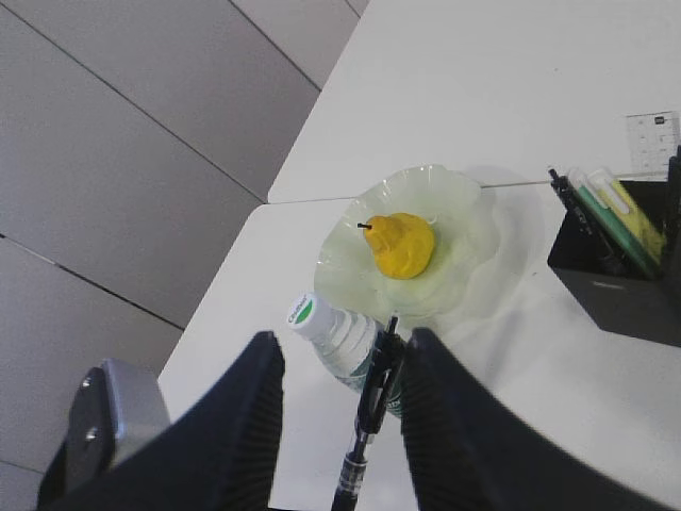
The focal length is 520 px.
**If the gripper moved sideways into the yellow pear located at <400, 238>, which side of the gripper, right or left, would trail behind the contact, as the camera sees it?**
left

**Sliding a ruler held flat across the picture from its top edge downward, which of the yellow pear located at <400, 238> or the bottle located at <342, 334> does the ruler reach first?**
the yellow pear

